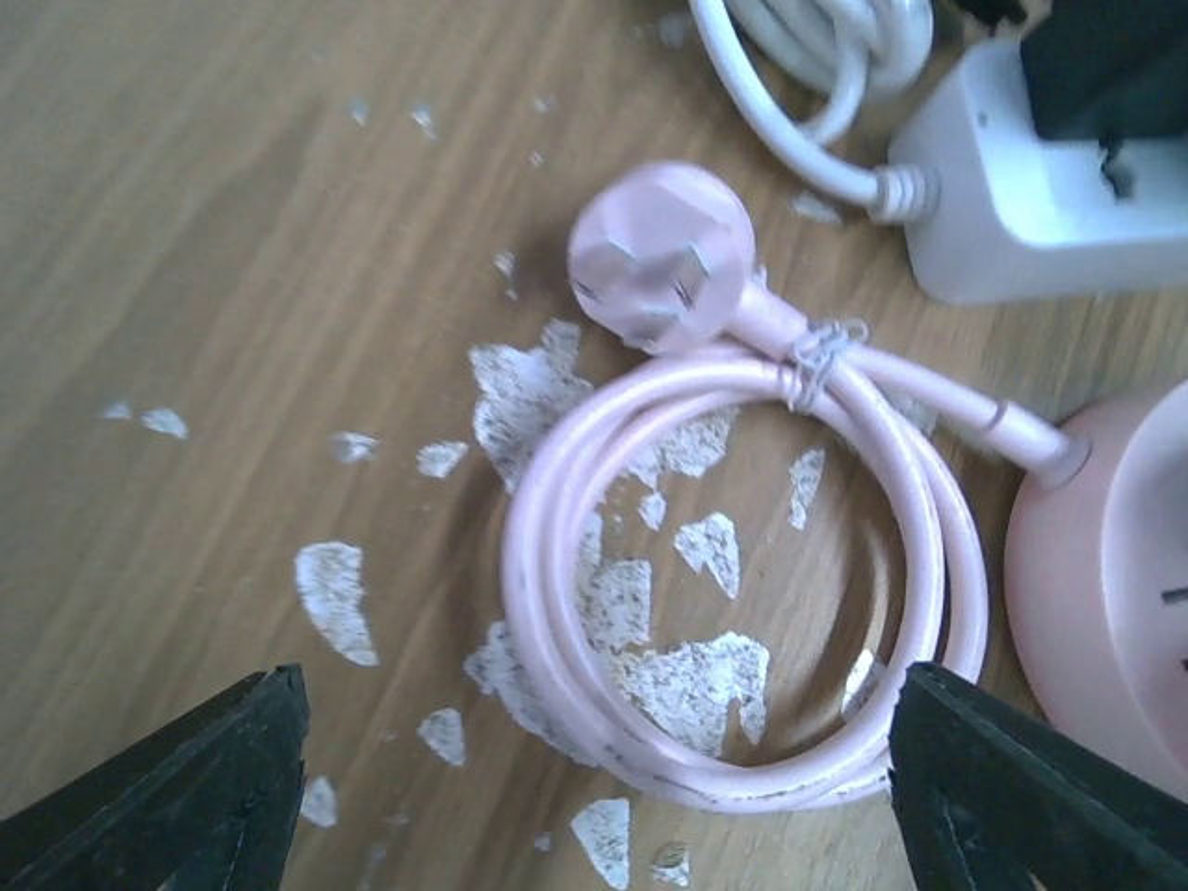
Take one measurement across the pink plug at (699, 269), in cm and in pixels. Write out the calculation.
True size ~ 3.5 cm
Edge pixels: (602, 324), (754, 239)
Apparent size = sqrt((754 - 602)**2 + (324 - 239)**2) = 174 px
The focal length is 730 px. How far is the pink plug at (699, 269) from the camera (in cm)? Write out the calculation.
Depth = focal length * true size / apparent size = 730 * 3.5 / 174 = 14.7 cm
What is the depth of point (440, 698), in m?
0.148
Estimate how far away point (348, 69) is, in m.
0.173
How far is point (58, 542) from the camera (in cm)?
14.6
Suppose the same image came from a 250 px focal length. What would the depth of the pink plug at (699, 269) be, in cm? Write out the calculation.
Depth = focal length * true size / apparent size = 250 * 3.5 / 174 = 5.0 cm
